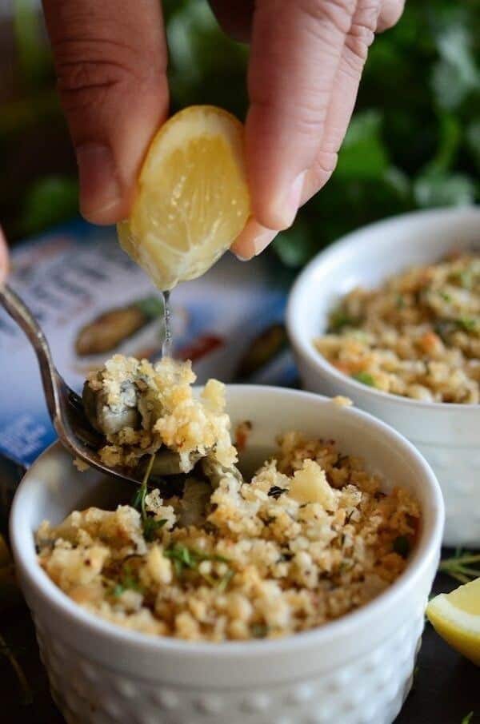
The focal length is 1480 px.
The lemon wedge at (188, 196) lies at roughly thirty-six centimetres from the camera.
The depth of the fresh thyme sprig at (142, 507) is thirty-six centimetres.
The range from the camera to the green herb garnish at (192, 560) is thirty-four centimetres.
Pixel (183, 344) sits fifty-one centimetres from the camera.
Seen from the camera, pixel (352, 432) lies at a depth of thirty-nine centimetres.
